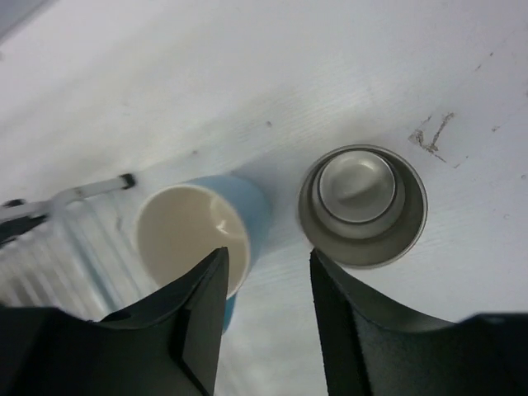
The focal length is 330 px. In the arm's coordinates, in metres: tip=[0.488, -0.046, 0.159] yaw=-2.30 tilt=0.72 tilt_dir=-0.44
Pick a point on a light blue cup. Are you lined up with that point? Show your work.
Light blue cup: at (200, 214)
Spot straight below the gripper: (306, 197)
Gap right in the image ≈ -0.089 m
Gap up in the image ≈ -0.017 m
Image right, in the arm's axes = (cos(yaw), sin(yaw)) = (cos(-2.30), sin(-2.30)) = (-0.666, -0.746)
Image up, in the arm's axes = (-sin(yaw), cos(yaw)) = (0.746, -0.666)
Move = gap right × image right + gap up × image up = -0.089 × (-0.666, -0.746) + (-0.017) × (0.746, -0.666) = (0.047, 0.078) m
New position = tip + move = (0.488, -0.046) + (0.047, 0.078) = (0.535, 0.032) m
Distance to move = √(0.047² + 0.078²) = 0.091 m
Lined up (within 0.02 m)? 0.091 ≥ 0.02, so no
